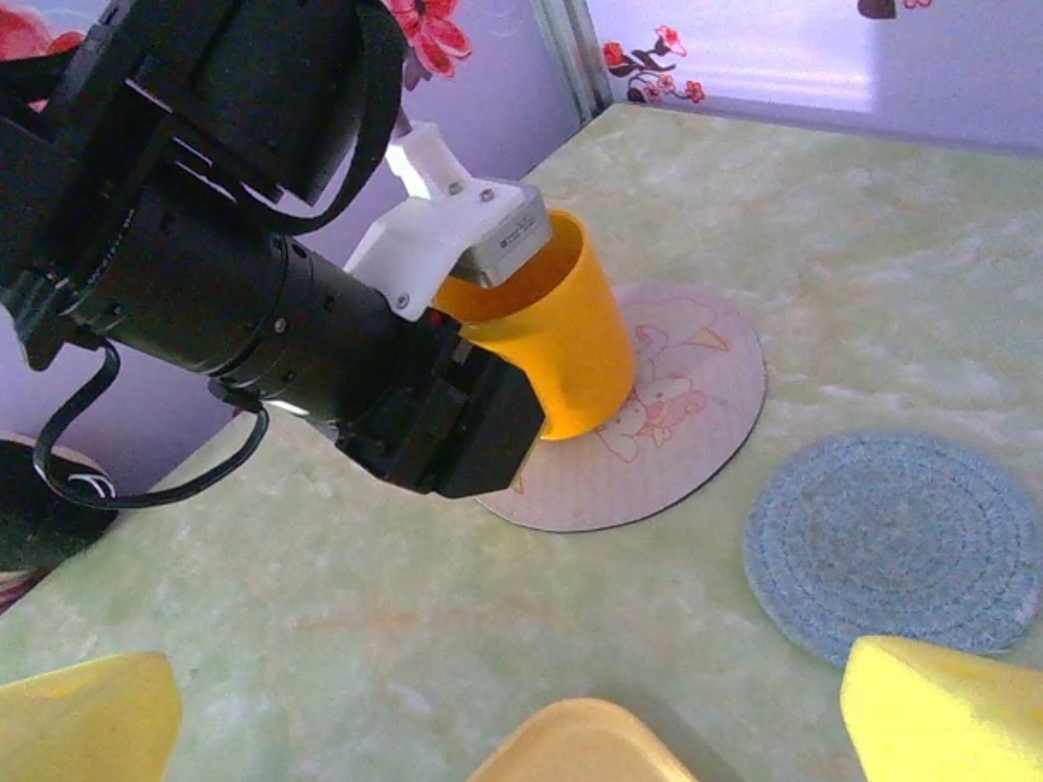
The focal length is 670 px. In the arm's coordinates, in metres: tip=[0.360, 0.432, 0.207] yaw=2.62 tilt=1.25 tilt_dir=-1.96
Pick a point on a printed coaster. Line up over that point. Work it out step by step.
Printed coaster: at (665, 431)
Where the gripper would land: below the picture
Error right in the picture ~ 0.018 m
Error up in the picture ~ 0.198 m
Picture right, in the arm's axes = (cos(yaw), sin(yaw)) = (cos(2.62), sin(2.62)) = (-0.867, 0.498)
Picture up, in the arm's axes = (-sin(yaw), cos(yaw)) = (-0.498, -0.867)
Move = error right * picture right + error up * picture up = 0.018 * (-0.867, 0.498) + 0.198 * (-0.498, -0.867) = (-0.114, -0.163) m
New position = tip + move = (0.360, 0.432) + (-0.114, -0.163) = (0.246, 0.269) m
Length of the move = sqrt((-0.114)**2 + (-0.163)**2) = 0.199 m
Lined up to begin with (within 0.02 m)? 0.199 >= 0.02, so no
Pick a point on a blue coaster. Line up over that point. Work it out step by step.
Blue coaster: at (897, 543)
Where the gripper would land: below the picture
Error right in the picture ~ 0.094 m
Error up in the picture ~ 0.108 m
Picture right, in the arm's axes = (cos(yaw), sin(yaw)) = (cos(2.62), sin(2.62)) = (-0.867, 0.498)
Picture up, in the arm's axes = (-sin(yaw), cos(yaw)) = (-0.498, -0.867)
Move = error right * picture right + error up * picture up = 0.094 * (-0.867, 0.498) + 0.108 * (-0.498, -0.867) = (-0.135, -0.047) m
New position = tip + move = (0.360, 0.432) + (-0.135, -0.047) = (0.225, 0.385) m
Length of the move = sqrt((-0.135)**2 + (-0.047)**2) = 0.143 m
Lined up to begin with (within 0.02 m)? 0.143 >= 0.02, so no
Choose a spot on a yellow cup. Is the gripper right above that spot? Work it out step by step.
Yellow cup: at (570, 345)
Where the gripper would land: below the picture
Error right in the picture ~ -0.009 m
Error up in the picture ~ 0.205 m
Picture right, in the arm's axes = (cos(yaw), sin(yaw)) = (cos(2.62), sin(2.62)) = (-0.867, 0.498)
Picture up, in the arm's axes = (-sin(yaw), cos(yaw)) = (-0.498, -0.867)
Move = error right * picture right + error up * picture up = -0.009 * (-0.867, 0.498) + 0.205 * (-0.498, -0.867) = (-0.094, -0.182) m
New position = tip + move = (0.360, 0.432) + (-0.094, -0.182) = (0.266, 0.250) m
Length of the move = sqrt((-0.094)**2 + (-0.182)**2) = 0.205 m
Lined up (within 0.02 m)? 0.205 >= 0.02, so no
